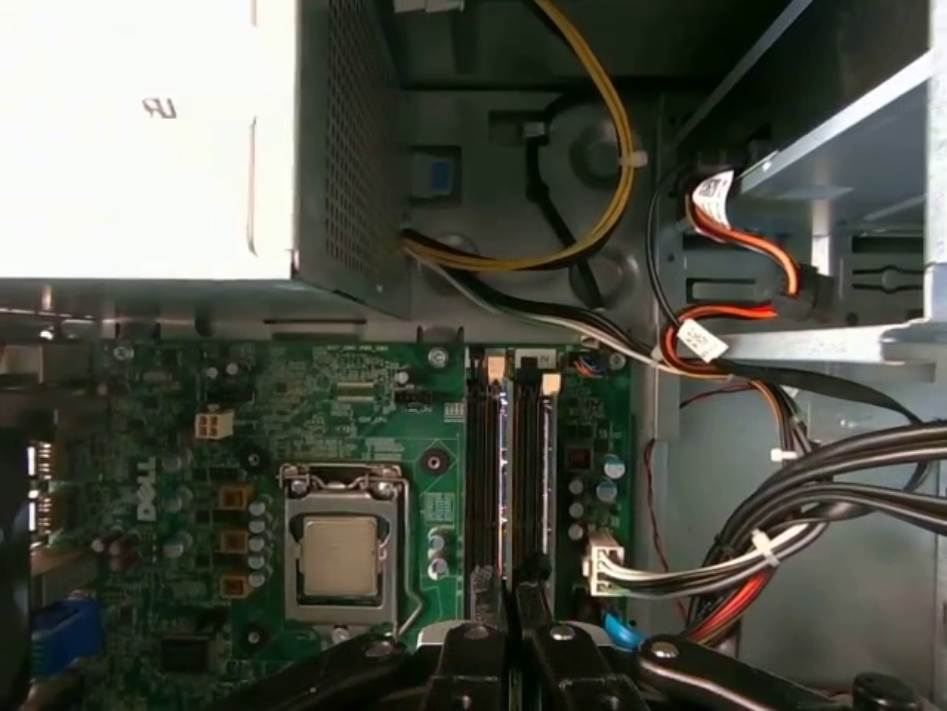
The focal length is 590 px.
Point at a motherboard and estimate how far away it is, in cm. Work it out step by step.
Location: (281, 499)
Edges: (43, 527), (629, 517)
Apparent span = √((629 − 43)² + (527 − 517)²) = 586 px
Physical span ≈ 24.1 cm
Depth = focal length × physical span / apparent span = 590 × 24.1 / 586 = 24.3 cm
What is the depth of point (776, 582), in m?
0.262
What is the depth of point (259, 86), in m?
0.099
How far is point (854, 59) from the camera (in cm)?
12.5
